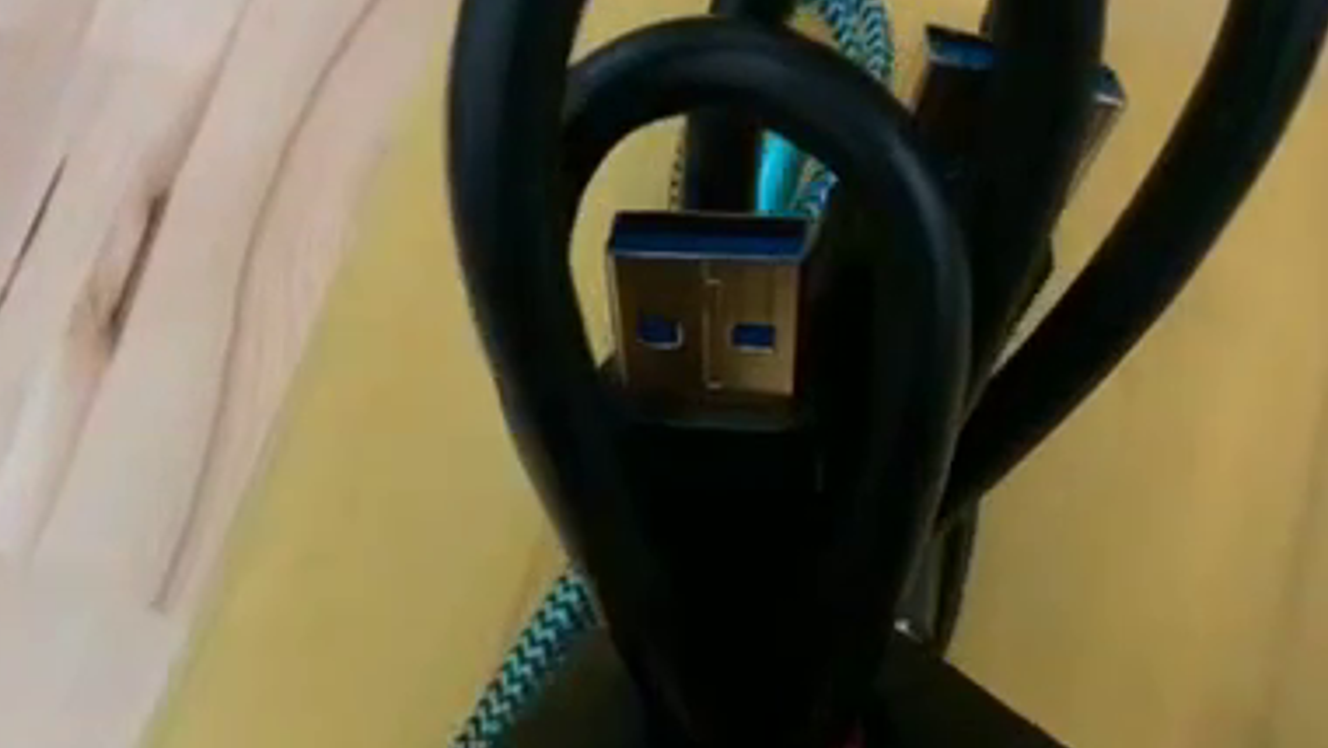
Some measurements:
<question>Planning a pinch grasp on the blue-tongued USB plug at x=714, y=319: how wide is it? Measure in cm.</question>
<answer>About 1.3 centimetres.</answer>
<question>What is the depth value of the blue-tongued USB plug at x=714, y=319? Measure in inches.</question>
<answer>Approximately 3.2 inches.</answer>
